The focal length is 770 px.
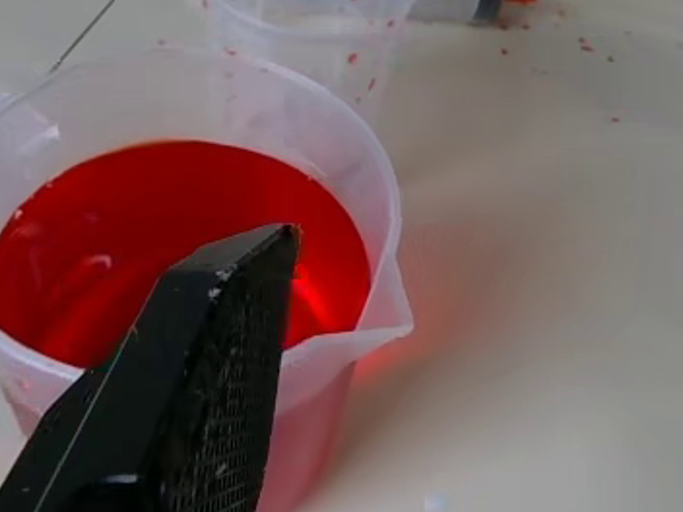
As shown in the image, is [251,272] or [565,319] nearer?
[251,272]

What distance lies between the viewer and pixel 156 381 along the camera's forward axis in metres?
0.067

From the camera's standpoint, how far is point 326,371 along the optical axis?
0.166m

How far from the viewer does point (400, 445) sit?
24.8 centimetres

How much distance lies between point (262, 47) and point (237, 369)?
0.615 ft

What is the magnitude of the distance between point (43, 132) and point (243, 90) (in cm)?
4.9

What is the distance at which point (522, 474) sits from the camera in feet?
0.806

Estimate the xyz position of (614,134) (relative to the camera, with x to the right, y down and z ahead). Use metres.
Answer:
(0.130, -0.058, 0.351)

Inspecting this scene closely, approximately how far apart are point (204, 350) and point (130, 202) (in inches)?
6.06

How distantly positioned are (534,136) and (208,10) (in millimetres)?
162

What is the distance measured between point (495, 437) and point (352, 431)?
47 mm

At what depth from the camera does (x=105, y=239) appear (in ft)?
0.711

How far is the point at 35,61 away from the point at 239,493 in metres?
0.302

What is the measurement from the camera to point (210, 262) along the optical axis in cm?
8.5

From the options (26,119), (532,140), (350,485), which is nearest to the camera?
(26,119)

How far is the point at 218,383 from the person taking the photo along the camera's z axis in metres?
0.075

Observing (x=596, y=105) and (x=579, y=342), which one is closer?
(x=579, y=342)

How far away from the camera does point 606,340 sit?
0.913 ft

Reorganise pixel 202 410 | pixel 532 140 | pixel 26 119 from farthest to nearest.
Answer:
pixel 532 140
pixel 26 119
pixel 202 410

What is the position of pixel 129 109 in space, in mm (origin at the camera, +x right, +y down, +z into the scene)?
(-55, -39, 205)

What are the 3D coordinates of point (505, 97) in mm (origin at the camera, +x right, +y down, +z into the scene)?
(79, -76, 357)

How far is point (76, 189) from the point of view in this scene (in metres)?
0.204

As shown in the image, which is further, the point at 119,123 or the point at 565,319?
the point at 565,319
